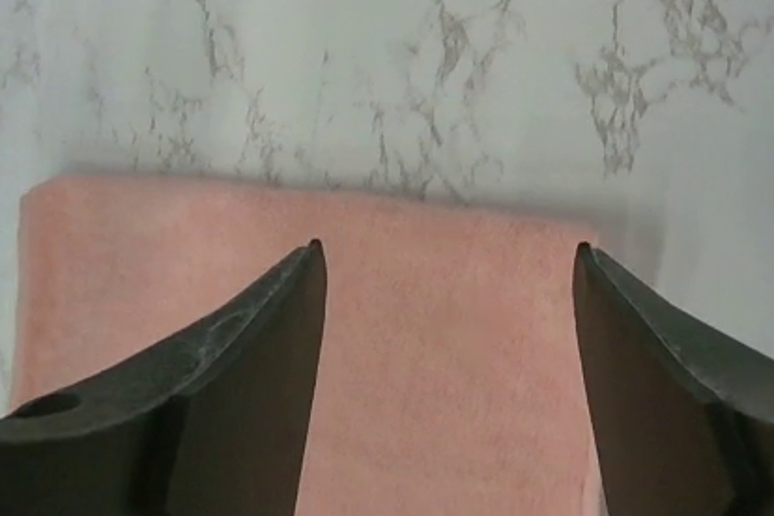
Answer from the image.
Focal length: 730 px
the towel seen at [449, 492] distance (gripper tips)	19.4 cm
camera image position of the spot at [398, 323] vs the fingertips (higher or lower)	lower
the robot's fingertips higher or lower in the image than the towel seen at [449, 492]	higher
